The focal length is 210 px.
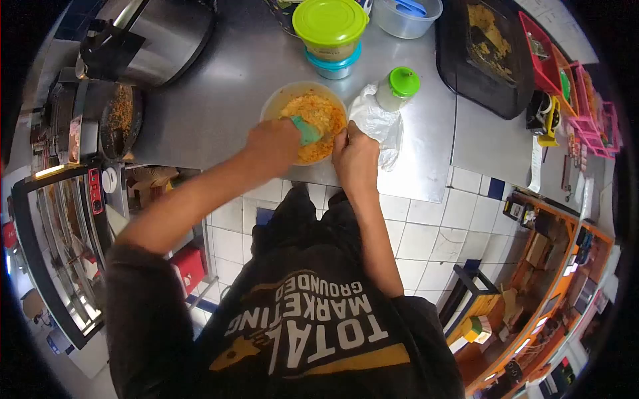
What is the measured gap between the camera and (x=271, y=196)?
135.4cm

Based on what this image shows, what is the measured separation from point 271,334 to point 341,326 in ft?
0.307

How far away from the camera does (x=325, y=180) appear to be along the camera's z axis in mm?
511

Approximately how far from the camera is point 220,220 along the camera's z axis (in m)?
1.416

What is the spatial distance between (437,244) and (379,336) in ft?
4.462

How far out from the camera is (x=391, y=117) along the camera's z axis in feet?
1.451

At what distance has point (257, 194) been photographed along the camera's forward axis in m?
1.348

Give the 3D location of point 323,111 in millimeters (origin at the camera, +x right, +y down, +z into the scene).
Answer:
(21, -209, 460)

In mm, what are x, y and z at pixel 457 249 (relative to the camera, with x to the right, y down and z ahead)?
(1098, 389, 1257)

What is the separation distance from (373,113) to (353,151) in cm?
20.7

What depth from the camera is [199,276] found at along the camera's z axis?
1327mm

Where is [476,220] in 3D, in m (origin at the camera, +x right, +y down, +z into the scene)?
(1.216, 0.159, 1.184)

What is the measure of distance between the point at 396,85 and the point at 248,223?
1.315m

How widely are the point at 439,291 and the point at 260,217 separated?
155.0 cm

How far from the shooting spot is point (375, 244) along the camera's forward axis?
0.325 metres

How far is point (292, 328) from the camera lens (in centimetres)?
20.2

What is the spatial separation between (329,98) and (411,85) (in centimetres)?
17.8

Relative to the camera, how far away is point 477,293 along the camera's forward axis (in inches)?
38.52
